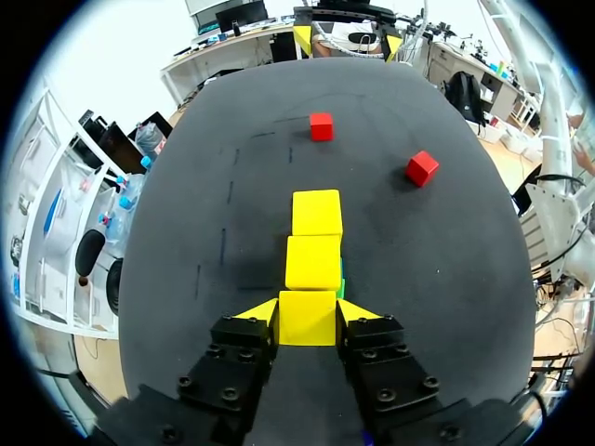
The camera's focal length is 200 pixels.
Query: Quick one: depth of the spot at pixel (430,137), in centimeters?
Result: Its depth is about 26.0 centimeters.
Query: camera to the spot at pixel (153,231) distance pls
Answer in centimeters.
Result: The camera is 23.5 centimeters from the spot at pixel (153,231).
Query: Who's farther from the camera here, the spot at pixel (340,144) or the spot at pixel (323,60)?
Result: The spot at pixel (323,60) is more distant.
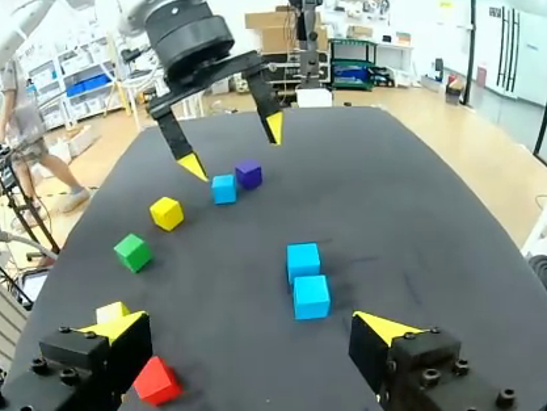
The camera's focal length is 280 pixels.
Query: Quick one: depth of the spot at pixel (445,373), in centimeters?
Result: Its depth is about 5.4 centimeters.
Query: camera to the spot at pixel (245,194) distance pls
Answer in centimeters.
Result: The camera is 41.3 centimeters from the spot at pixel (245,194).
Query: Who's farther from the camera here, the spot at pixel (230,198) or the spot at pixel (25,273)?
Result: The spot at pixel (25,273) is more distant.
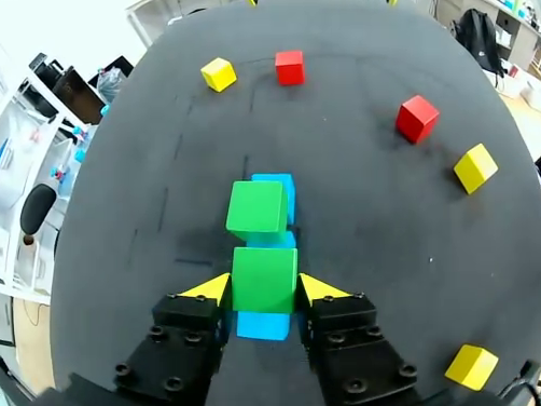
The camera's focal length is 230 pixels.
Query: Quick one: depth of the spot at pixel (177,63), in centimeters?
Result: Its depth is about 32.6 centimeters.
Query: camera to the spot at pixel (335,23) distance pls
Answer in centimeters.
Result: The camera is 29.2 centimeters from the spot at pixel (335,23).
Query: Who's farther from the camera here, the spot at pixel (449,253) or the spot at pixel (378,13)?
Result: The spot at pixel (378,13) is more distant.
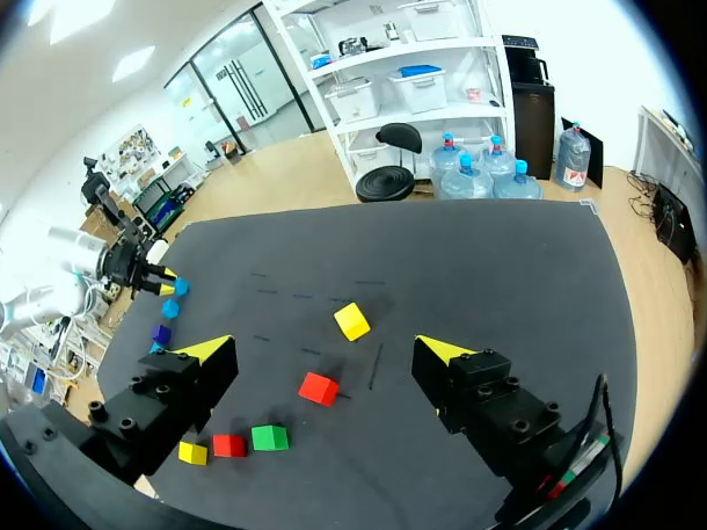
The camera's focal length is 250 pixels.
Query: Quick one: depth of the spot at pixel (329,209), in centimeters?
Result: Its depth is about 49.6 centimeters.
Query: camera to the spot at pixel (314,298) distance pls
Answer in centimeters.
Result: The camera is 36.2 centimeters from the spot at pixel (314,298).
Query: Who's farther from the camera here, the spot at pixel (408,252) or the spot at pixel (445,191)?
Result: The spot at pixel (445,191) is more distant.
